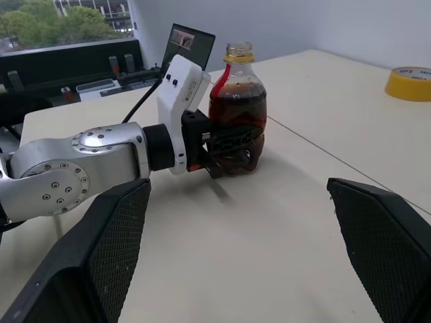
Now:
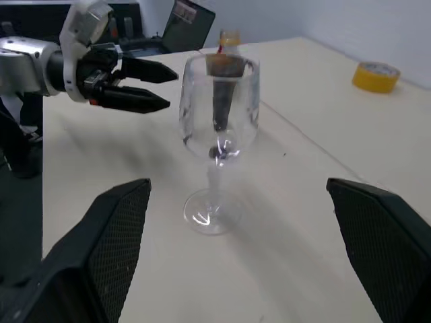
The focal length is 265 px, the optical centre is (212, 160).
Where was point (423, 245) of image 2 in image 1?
on the gripper
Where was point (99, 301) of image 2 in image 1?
on the gripper
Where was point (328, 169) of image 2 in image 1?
hidden
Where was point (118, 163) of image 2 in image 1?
hidden
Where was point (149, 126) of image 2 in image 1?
hidden
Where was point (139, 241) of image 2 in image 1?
on the gripper
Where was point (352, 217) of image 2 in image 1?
on the gripper
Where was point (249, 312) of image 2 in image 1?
out of view
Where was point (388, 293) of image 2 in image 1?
on the gripper
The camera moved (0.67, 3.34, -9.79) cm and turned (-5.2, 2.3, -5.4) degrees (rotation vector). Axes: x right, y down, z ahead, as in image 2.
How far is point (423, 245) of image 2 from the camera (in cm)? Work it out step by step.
In image 1: it moves with the camera, so can't triangulate
Estimated depth ≈ 6.0 cm
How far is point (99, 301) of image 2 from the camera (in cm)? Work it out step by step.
In image 1: it moves with the camera, so can't triangulate
Estimated depth ≈ 6.0 cm
